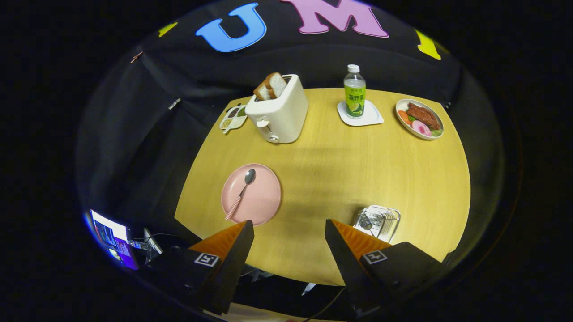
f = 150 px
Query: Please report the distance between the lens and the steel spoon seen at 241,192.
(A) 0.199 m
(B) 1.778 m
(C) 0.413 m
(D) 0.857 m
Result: (C) 0.413 m
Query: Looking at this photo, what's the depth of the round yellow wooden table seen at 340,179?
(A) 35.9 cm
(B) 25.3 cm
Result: (A) 35.9 cm
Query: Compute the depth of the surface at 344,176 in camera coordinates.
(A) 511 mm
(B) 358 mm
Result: (B) 358 mm
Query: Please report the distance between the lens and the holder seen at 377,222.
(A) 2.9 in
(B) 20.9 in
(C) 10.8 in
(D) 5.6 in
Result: (C) 10.8 in
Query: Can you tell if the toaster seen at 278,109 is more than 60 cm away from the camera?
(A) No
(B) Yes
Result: (A) No
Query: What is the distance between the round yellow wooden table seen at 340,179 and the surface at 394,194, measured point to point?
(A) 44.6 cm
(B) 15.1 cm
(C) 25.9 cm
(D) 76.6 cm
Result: (B) 15.1 cm
